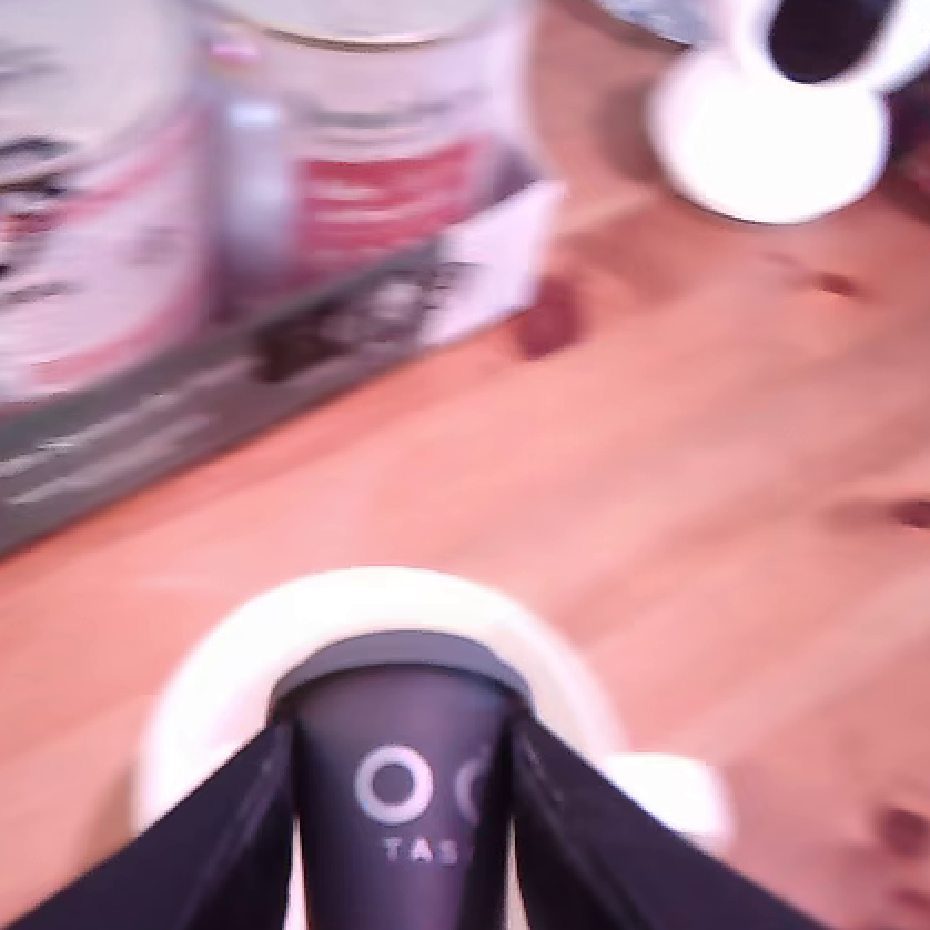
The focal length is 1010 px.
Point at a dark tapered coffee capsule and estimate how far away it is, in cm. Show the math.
Pixel: (398, 715)
Opposite edges: (300, 826), (507, 826)
Span in the image = 507 − 300 = 207 px
Physical span ≈ 2.4 cm
Depth = focal length × physical span / span in the image = 1010 × 2.4 / 207 = 11.7 cm
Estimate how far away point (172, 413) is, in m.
0.28
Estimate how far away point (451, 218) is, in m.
0.29
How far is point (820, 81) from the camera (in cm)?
33.8
